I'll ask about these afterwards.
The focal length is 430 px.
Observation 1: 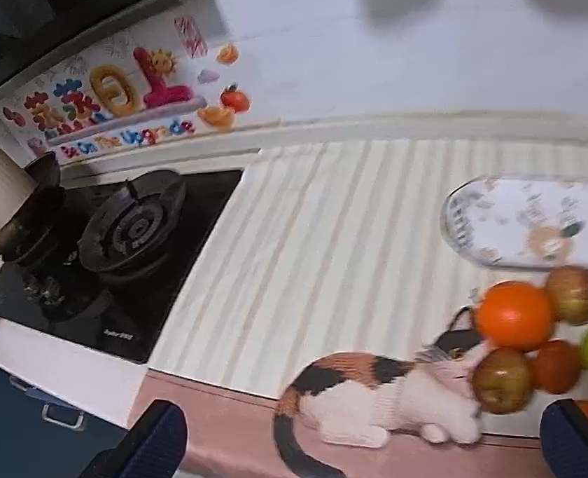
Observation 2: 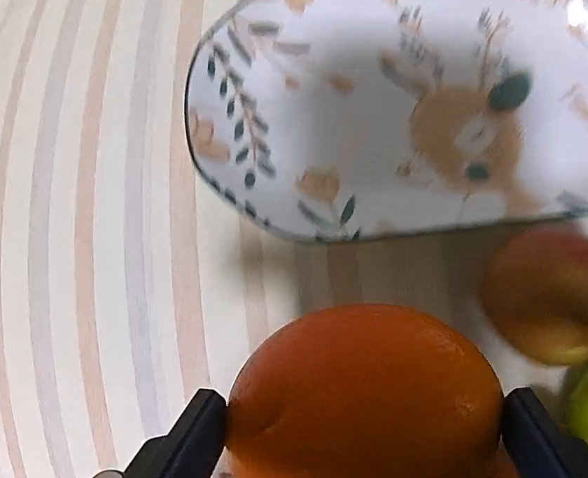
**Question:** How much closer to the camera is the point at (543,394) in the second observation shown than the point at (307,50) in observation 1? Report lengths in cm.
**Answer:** 45.8

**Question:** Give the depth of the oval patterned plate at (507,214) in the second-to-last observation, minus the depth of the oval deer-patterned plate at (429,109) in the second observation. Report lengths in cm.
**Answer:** 31.1

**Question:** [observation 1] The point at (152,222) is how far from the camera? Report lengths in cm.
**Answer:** 76.4

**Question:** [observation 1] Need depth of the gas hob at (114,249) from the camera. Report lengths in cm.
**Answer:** 75.7

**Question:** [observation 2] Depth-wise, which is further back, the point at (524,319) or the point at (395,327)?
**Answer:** point at (524,319)

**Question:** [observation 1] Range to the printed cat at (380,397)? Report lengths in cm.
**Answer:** 43.6

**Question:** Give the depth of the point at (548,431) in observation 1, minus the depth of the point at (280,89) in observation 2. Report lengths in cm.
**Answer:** -12.9

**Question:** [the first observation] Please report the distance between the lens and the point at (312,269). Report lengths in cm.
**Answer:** 58.8

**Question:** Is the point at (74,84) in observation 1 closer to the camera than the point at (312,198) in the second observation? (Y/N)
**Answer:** N

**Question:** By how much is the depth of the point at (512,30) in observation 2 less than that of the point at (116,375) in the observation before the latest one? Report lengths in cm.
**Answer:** 37.4

